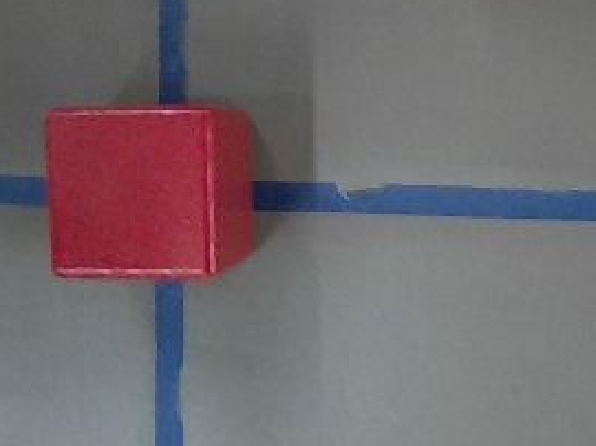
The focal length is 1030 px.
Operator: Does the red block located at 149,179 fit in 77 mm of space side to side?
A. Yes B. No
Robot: A
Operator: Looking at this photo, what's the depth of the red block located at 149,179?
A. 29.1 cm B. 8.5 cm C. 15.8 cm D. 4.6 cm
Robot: A
